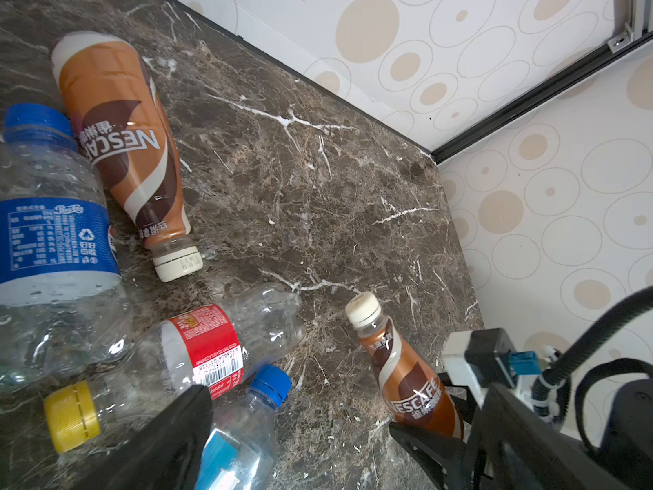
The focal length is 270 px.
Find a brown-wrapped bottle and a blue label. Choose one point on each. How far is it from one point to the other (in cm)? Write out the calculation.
Brown-wrapped bottle: pixel (415, 395), depth ≈ 24.0 cm
Blue label: pixel (36, 235), depth ≈ 14.2 cm
Difference in the image plane ≈ 25.6 cm
Depth difference = 24.0 − 14.2 = 9.8 cm
Total distance = √(difference in the image plane² + depth difference²) = √(25.6² + 9.8²) = 27.4 cm
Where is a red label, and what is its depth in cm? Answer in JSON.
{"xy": [205, 329], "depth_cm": 18.3}
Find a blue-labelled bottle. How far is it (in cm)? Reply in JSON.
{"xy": [56, 313], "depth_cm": 13.5}
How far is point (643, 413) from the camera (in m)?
0.159
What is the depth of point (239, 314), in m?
0.206
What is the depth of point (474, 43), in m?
0.501
